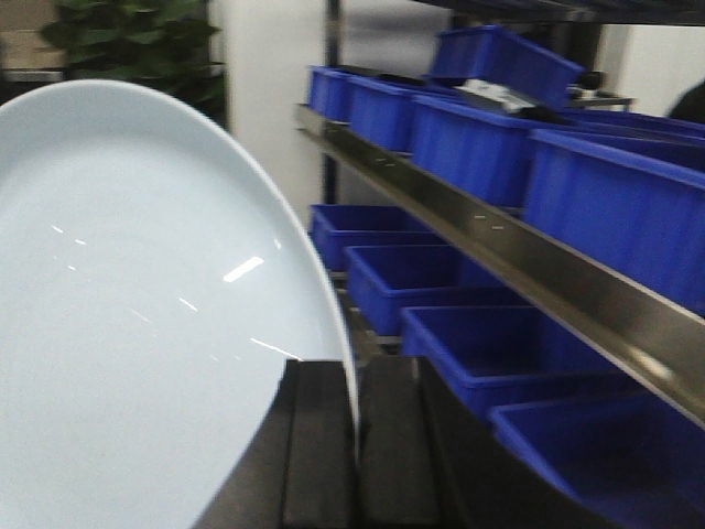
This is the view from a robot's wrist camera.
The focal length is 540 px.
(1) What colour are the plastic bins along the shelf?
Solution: They are blue.
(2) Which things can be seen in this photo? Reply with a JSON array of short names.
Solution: ["white rounded dish", "plastic bins", "metal shelf", "dark gripper", "green leaves", "pale wall"]
(3) Estimate the distance from the camera to the point at x=392, y=368.
Solution: Roughly 102 mm.
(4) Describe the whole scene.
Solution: A smooth, shiny white dish fills much of the left side, close to the camera, with dark gripper parts at the bottom. Behind it, rows of blue plastic bins sit on a metal shelf and below it. Green leaves and a pale wall are blurred in the background.
(5) How far off is the white plate at x=133, y=320 from whoever took this picture?
Solution: Roughly 187 mm.
(6) what is distance of the point at x=49, y=276 to the camera
Solution: Roughly 195 mm.
(7) closer to camera: the point at x=100, y=433 or the point at x=386, y=138?
Solution: The point at x=100, y=433.
